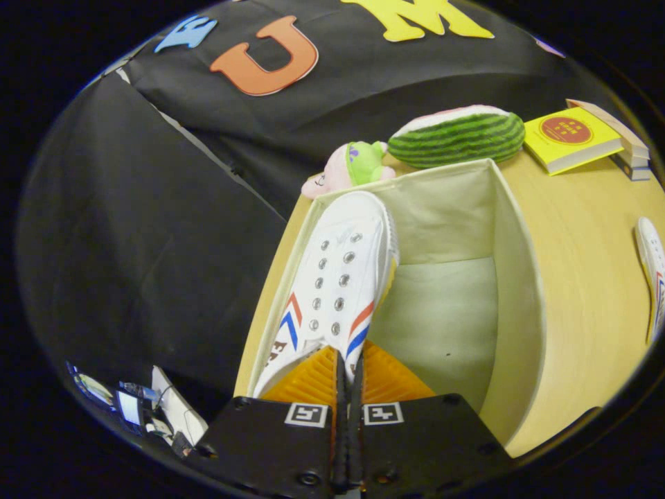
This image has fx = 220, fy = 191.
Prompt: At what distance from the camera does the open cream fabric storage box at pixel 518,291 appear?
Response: 4.7 in

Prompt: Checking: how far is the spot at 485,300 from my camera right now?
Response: 8.4 in

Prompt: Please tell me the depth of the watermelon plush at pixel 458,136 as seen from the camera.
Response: 11.4 in

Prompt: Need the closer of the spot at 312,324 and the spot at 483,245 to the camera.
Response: The spot at 312,324

